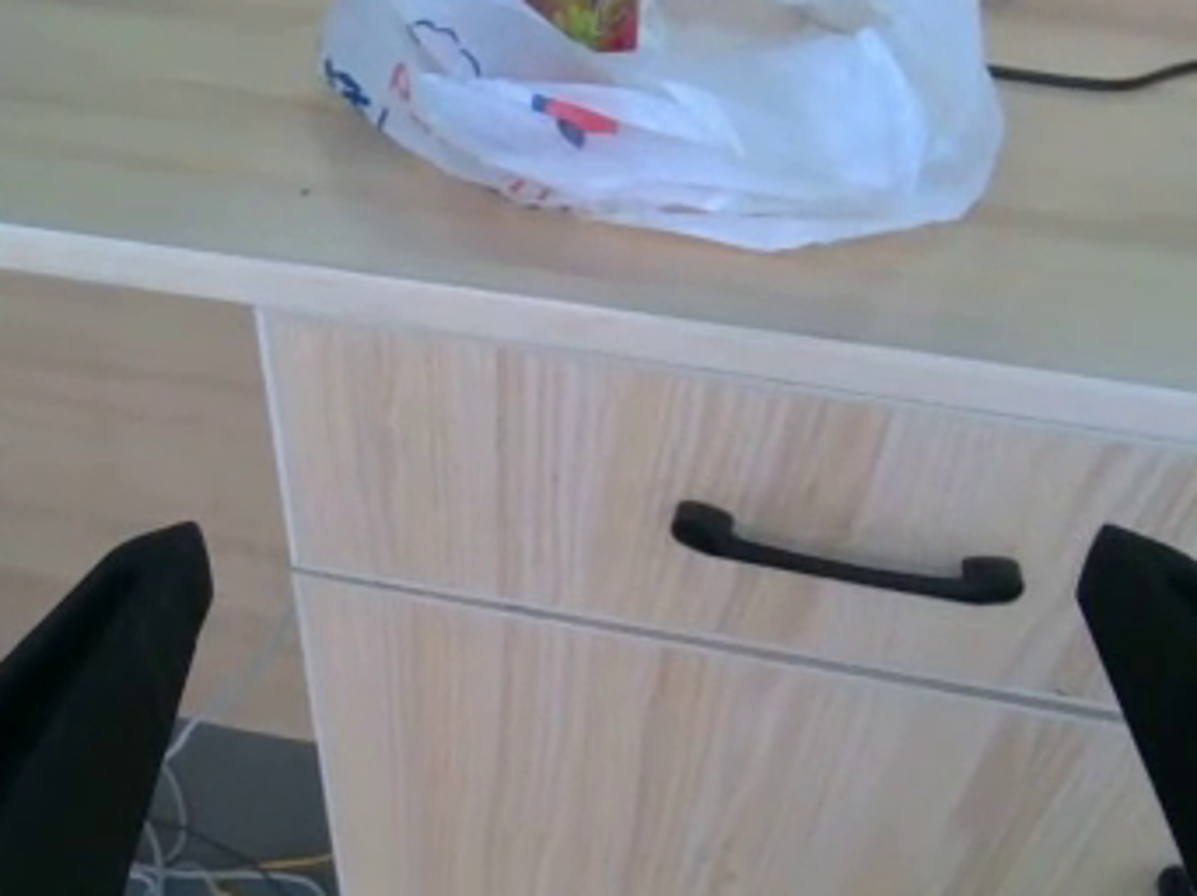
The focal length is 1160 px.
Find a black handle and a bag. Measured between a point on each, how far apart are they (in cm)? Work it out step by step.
Black handle: pixel (985, 586), depth ≈ 41.8 cm
Bag: pixel (792, 127), depth ≈ 34.4 cm
Difference in the image plane ≈ 16.0 cm
Depth difference = 41.8 - 34.4 = 7.4 cm
Distance = sqrt(difference in the image plane^2 + depth difference^2) = sqrt(16.0^2 + 7.4^2) = 17.6 cm
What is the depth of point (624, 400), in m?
0.407
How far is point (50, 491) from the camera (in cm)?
115.6
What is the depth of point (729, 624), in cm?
47.2
